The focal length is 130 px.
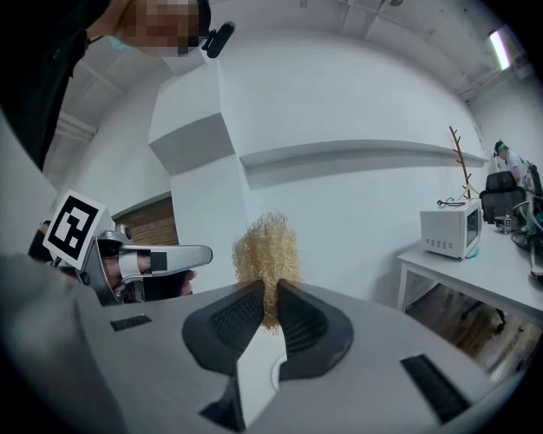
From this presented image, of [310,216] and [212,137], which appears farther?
[310,216]

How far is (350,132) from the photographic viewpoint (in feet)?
1.866

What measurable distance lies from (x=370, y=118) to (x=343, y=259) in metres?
0.886

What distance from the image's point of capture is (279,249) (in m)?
0.112

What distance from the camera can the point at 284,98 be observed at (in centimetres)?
58.4

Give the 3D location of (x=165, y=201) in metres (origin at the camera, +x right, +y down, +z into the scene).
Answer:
(-0.746, -0.108, 0.767)

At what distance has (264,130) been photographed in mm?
588

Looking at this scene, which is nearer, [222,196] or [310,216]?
[222,196]

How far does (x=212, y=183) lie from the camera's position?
577 millimetres

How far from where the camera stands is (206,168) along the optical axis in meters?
0.575

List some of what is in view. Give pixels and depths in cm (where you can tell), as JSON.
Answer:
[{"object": "microwave", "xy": [448, 229]}, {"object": "scrubber", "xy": [265, 249], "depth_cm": 11.1}]

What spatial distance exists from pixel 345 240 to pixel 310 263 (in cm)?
25.2

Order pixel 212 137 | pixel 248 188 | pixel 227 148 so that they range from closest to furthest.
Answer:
pixel 212 137 → pixel 227 148 → pixel 248 188

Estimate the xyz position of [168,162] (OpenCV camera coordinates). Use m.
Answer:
(-0.517, -0.274, 0.529)

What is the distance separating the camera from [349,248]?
0.719 m

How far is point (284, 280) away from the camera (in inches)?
4.10

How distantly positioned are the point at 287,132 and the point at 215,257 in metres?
0.702

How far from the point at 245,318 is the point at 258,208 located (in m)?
0.677
